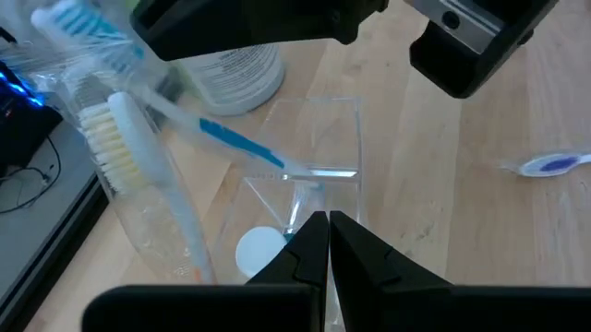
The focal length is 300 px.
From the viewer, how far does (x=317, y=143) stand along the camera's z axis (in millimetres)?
268

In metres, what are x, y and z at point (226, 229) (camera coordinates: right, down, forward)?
(-0.058, 0.049, 0.245)

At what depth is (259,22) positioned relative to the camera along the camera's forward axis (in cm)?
11.2

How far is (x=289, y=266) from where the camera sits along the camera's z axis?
6.6 cm

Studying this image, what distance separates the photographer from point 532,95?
238mm

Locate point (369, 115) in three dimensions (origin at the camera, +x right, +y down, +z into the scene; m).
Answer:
(0.065, -0.048, 0.269)

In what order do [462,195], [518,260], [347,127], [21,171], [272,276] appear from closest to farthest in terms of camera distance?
[272,276] < [518,260] < [462,195] < [347,127] < [21,171]

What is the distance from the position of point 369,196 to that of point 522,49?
197 millimetres

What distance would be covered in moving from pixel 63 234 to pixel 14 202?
1954mm

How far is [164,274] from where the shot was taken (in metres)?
0.23

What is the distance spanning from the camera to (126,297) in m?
0.04

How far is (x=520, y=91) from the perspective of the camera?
242 millimetres

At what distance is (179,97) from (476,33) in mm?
326

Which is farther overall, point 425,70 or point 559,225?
point 559,225

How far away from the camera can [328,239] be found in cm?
8.5

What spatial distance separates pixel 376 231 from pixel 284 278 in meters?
0.16

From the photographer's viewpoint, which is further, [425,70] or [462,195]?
[462,195]

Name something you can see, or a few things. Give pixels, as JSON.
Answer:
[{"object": "clear cup", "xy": [309, 197]}, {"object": "blue-handled toothbrush", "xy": [242, 146]}]
